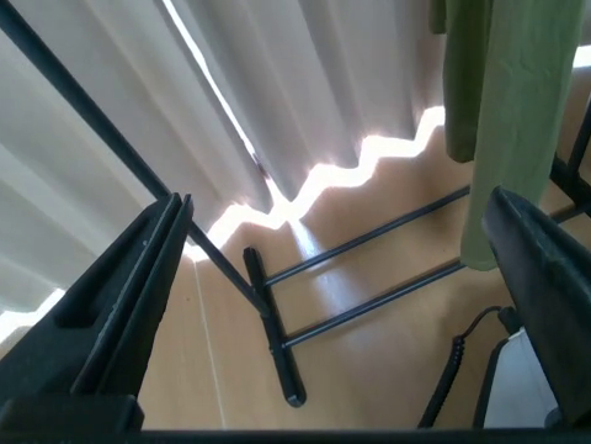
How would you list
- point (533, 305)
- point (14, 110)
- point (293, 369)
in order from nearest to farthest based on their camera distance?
point (533, 305)
point (14, 110)
point (293, 369)

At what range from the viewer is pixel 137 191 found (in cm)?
86.8

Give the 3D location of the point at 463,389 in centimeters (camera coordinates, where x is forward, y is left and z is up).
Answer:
(72.2, -30.9, -30.7)

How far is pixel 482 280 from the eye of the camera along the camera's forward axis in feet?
2.70

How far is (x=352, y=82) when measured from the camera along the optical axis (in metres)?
0.83

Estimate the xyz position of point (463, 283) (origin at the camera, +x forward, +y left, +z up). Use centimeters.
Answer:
(82.8, -35.3, -12.8)

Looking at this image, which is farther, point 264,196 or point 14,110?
point 264,196

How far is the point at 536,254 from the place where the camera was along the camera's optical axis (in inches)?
4.99

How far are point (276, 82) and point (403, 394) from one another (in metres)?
0.64

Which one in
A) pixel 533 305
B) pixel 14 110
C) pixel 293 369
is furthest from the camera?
pixel 293 369

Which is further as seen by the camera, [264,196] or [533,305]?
[264,196]

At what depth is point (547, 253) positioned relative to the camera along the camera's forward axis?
0.12 metres

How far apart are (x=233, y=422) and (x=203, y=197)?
49.0cm

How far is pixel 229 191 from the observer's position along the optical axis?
94.0 centimetres

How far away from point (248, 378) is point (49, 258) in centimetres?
54.8

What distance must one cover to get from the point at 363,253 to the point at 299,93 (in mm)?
381

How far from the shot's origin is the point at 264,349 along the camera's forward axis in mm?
875

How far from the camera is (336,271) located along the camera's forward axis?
91.7cm

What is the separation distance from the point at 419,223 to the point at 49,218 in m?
0.81

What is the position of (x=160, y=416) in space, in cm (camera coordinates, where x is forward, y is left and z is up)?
(87.0, 29.1, -42.0)

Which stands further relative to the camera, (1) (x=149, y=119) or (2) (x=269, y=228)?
(2) (x=269, y=228)

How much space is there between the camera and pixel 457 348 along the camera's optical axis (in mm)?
759

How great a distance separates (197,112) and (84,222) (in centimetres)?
37.3
